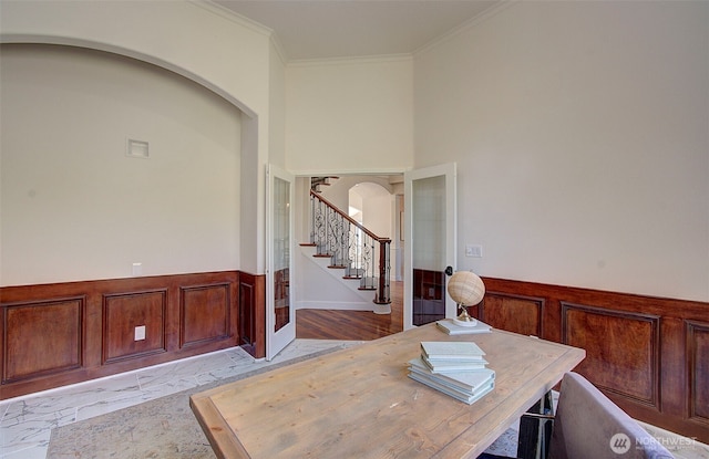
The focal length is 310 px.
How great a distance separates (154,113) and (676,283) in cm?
449

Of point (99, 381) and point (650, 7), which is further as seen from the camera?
point (99, 381)

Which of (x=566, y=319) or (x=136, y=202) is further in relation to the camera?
(x=136, y=202)

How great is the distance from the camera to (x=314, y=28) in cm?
322

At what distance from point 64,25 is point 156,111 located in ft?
2.96

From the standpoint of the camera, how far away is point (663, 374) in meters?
2.04

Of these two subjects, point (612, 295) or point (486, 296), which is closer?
point (612, 295)

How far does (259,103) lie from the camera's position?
324 cm

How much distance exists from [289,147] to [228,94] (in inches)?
38.4

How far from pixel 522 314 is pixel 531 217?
87cm

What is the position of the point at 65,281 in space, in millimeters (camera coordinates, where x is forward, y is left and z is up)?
(2617, 2466, -445)

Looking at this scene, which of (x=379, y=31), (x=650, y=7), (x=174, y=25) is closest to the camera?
(x=650, y=7)

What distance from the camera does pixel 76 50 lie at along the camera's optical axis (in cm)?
267

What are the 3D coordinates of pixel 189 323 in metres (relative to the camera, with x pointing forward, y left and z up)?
(3.23, 1.73, -0.99)

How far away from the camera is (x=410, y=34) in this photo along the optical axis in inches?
132

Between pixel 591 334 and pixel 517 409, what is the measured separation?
1814mm

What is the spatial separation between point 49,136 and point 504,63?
13.3 ft

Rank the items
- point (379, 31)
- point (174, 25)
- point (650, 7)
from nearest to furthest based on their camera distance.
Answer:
point (650, 7) < point (174, 25) < point (379, 31)

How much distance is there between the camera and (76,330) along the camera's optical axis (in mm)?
2645

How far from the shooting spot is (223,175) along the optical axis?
3453mm

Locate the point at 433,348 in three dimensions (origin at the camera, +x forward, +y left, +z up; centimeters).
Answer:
(125, -32, -49)

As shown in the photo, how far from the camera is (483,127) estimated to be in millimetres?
3027

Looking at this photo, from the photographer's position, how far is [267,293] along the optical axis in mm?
3250
